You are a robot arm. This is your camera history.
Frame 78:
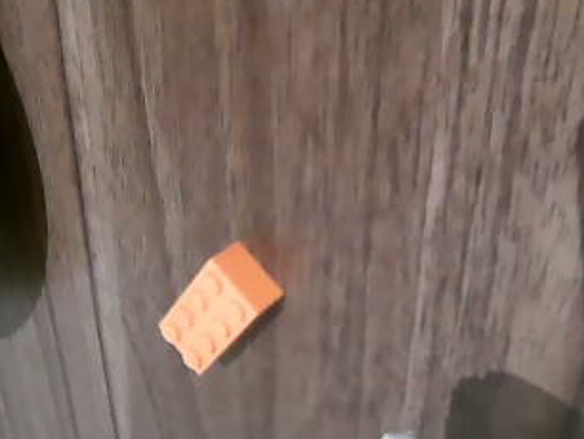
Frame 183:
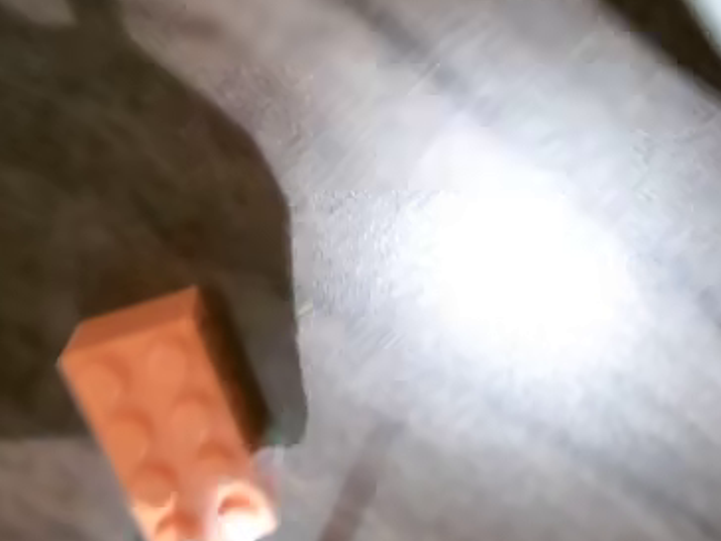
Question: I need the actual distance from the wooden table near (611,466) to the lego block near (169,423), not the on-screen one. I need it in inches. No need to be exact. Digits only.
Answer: 3

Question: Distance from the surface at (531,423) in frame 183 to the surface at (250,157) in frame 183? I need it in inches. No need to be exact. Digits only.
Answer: 2

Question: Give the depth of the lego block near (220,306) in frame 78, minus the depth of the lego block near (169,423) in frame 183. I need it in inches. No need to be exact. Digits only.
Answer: 3

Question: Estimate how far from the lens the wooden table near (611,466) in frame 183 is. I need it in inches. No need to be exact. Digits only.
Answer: 4

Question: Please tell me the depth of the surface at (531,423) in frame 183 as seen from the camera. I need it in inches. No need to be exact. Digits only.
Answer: 4

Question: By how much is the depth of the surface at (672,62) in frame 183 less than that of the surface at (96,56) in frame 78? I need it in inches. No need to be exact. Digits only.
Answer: 3

